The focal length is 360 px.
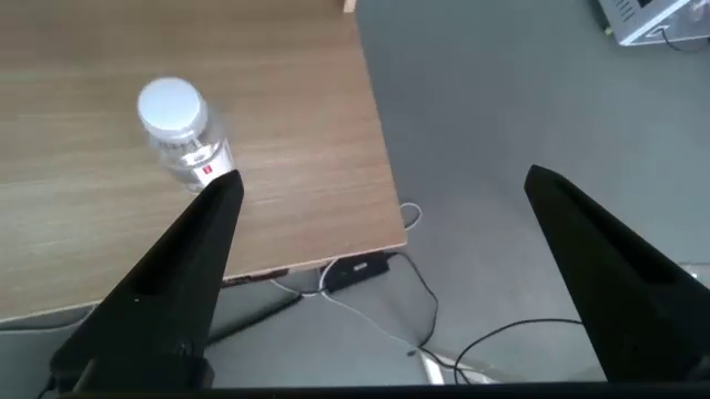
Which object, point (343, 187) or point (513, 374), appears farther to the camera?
point (513, 374)

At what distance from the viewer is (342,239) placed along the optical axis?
439mm

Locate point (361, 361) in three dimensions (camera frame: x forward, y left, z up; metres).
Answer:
(1.120, -0.025, -0.508)

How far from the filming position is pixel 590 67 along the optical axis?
148.9 centimetres

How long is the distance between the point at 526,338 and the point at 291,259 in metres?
1.150

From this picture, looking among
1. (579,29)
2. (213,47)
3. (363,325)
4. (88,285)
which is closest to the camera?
(88,285)

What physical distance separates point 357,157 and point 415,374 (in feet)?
3.078

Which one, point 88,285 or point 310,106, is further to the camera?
point 310,106

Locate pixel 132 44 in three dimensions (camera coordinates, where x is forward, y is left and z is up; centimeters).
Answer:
(43.4, 26.5, 18.5)

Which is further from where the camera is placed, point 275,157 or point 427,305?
point 427,305

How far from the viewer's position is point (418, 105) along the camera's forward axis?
133.6cm

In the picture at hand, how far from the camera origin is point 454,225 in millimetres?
1277

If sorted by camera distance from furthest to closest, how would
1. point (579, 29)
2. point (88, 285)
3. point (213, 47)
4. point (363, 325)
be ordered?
point (579, 29)
point (363, 325)
point (213, 47)
point (88, 285)

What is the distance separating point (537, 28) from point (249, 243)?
64.59 inches

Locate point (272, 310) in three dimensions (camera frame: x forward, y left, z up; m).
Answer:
(1.087, 0.242, -0.339)

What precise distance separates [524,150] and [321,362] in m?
1.062

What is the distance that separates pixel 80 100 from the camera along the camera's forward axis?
407 mm

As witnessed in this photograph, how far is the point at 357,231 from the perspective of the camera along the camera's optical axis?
447 millimetres

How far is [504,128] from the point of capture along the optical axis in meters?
1.394

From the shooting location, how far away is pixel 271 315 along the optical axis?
1084mm

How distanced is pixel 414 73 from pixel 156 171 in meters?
1.137

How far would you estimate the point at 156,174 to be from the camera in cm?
40.7

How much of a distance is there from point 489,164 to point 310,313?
0.835 metres
